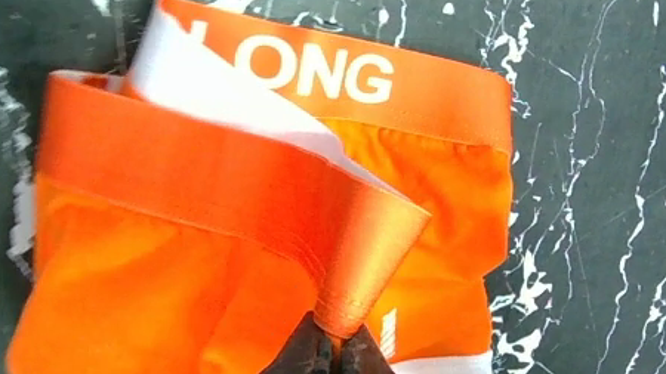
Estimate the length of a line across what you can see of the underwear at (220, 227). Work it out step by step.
Real size ~ 18.1 cm
Edge pixels: (37, 206), (500, 261)
Size in the image = sqrt((500 - 37)**2 + (261 - 206)**2) = 466 px
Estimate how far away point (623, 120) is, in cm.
29.7
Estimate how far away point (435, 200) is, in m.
0.259
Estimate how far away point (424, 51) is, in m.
0.245
